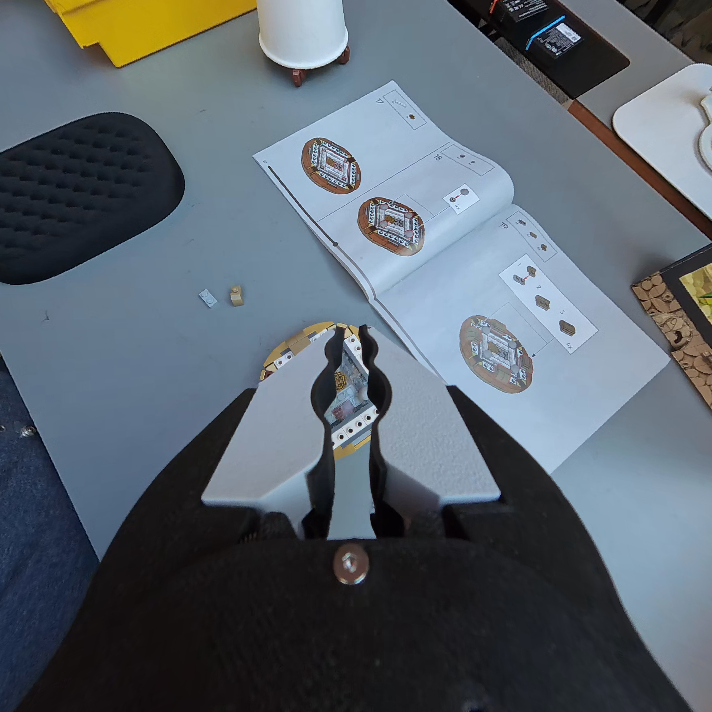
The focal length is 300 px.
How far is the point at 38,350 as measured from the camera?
9.60 inches

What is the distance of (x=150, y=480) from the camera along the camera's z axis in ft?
0.733

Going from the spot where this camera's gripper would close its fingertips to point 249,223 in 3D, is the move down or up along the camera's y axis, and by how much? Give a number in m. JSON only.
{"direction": "up", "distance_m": 0.110}

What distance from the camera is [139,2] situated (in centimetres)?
28.5

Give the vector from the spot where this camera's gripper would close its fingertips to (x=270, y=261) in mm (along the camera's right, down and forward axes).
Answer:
(-75, -72, 117)

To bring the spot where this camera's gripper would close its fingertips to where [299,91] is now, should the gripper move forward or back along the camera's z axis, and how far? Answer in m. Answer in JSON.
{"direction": "forward", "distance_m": 0.165}

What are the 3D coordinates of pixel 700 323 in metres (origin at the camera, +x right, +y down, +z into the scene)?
(0.270, -0.025, 0.234)

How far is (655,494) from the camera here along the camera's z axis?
0.757 feet

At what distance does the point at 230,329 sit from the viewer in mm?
253

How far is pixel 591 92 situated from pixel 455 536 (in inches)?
19.15

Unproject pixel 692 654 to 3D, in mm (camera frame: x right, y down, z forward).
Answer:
(232, 205, 206)

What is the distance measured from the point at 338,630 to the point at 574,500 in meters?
0.260

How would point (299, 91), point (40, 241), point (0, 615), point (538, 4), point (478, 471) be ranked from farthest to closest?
point (538, 4) > point (299, 91) > point (40, 241) > point (0, 615) > point (478, 471)

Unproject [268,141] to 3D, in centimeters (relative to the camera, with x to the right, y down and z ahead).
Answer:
(-8.8, -21.6, 30.1)

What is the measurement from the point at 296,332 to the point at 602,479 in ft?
0.884

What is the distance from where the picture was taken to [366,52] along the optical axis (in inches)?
13.16

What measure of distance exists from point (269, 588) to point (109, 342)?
0.919ft

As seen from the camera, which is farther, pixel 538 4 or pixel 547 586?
pixel 538 4

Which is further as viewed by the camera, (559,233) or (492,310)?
(559,233)

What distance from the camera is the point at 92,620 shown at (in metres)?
0.047

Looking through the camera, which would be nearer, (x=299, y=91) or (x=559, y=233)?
(x=559, y=233)

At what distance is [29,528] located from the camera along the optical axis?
210 mm

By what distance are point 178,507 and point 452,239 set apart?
280 mm

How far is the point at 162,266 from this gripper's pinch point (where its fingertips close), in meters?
0.215

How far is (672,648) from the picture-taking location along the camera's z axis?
0.206 metres

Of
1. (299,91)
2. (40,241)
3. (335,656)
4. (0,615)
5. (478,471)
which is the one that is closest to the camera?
(335,656)

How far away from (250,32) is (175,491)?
1.591ft
